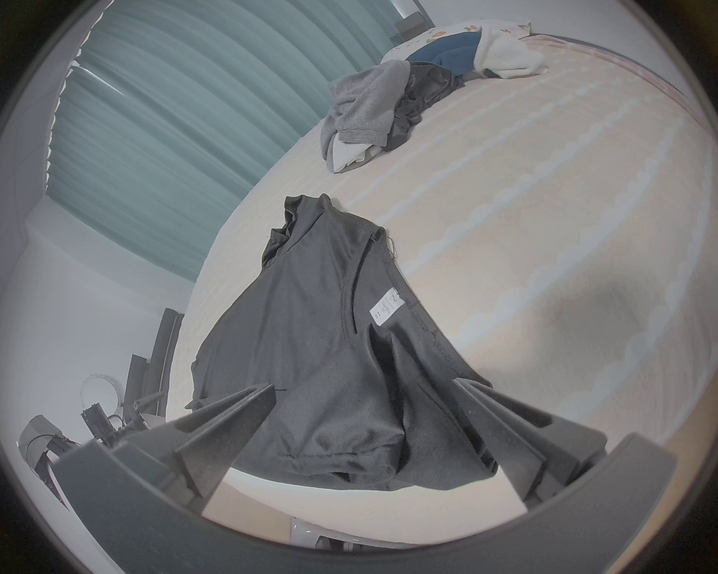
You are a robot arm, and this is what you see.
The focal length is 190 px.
* **which farther pixel column 521, row 328 vs pixel column 324, row 299:** pixel column 324, row 299
* **depth to pixel column 180, row 277:** 78 inches
* **farther object (pixel column 390, row 215 | pixel column 504, row 203):** pixel column 390, row 215
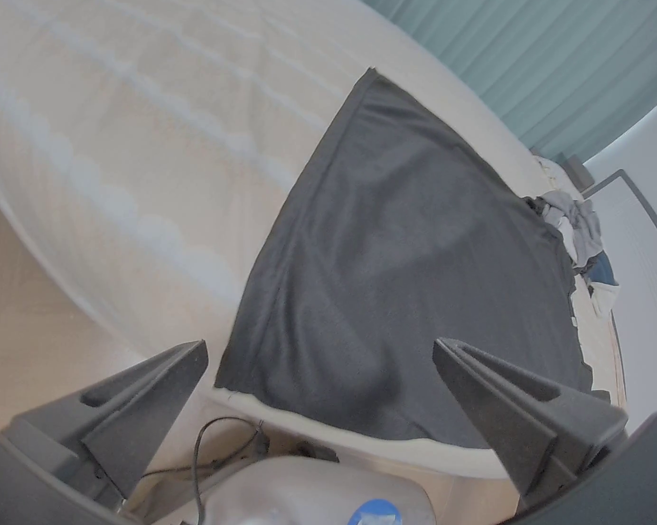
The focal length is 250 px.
* **which farther pixel column 159, row 136 vs pixel column 519, row 302:** pixel column 519, row 302
* **depth to pixel column 359, row 286:** 6 inches
* **farther object (pixel column 376, row 337 | pixel column 248, row 72):** pixel column 248, row 72
